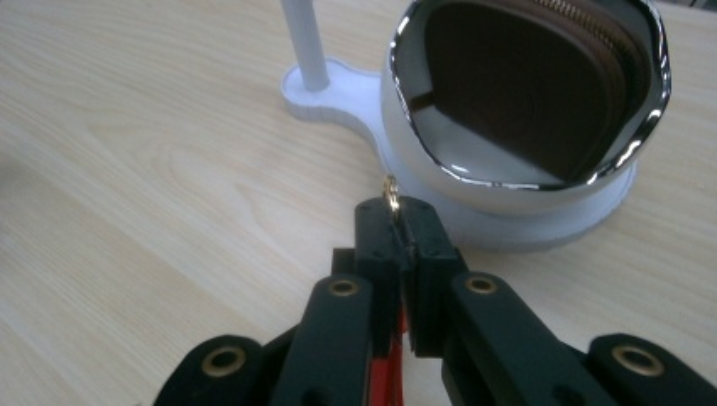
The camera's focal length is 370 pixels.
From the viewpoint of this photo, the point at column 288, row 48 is 34 centimeters away.
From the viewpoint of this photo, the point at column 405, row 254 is 9 centimeters away.
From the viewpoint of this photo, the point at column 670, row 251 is 21 centimeters away.
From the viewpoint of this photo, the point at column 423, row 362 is 19 centimeters away.
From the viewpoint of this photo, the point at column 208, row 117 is 30 centimeters away.
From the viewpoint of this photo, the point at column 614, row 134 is 16 centimeters away.
